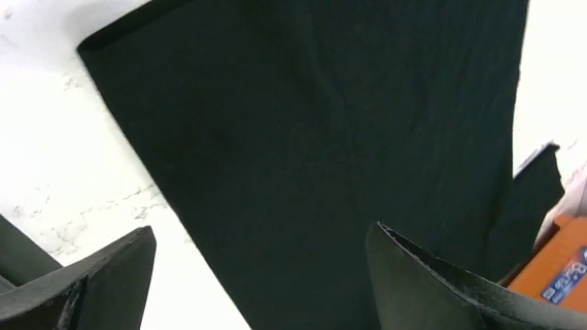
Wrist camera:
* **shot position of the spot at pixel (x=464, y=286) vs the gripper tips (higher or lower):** lower
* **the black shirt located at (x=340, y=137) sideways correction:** right: 64 mm
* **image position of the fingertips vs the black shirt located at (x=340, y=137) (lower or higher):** lower
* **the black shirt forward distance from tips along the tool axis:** 154 mm
